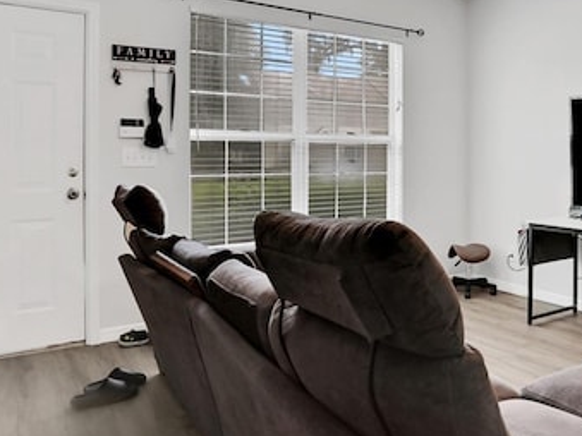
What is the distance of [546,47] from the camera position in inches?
158

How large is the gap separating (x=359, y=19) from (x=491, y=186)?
1876 millimetres

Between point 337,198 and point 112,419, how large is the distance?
2.43 meters

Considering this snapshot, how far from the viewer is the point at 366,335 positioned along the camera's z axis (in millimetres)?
899

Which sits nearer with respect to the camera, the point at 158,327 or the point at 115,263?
the point at 158,327

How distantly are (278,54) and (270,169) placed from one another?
2.90ft

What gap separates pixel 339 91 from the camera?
4350 millimetres

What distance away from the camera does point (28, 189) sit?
11.1 feet

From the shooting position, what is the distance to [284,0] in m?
3.93

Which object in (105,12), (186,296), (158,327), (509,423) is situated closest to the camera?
(509,423)

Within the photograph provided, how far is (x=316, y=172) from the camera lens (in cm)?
432

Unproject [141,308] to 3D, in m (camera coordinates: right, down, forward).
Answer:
(-0.65, 0.39, 2.54)

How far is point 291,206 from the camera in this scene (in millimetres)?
4274

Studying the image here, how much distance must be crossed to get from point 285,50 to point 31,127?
1804mm

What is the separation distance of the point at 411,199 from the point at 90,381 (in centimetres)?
283

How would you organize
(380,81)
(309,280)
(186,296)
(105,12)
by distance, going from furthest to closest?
(380,81) > (105,12) > (186,296) > (309,280)

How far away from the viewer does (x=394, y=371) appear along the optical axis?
881mm

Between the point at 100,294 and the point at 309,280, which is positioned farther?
the point at 100,294

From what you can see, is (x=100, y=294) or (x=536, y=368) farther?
(x=100, y=294)

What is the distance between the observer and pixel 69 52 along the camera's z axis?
11.1 ft

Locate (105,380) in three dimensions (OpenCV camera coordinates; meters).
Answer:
(-0.89, 0.78, 2.87)

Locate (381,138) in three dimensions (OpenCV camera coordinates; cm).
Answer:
(80, -70, 457)

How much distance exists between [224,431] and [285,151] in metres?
2.65
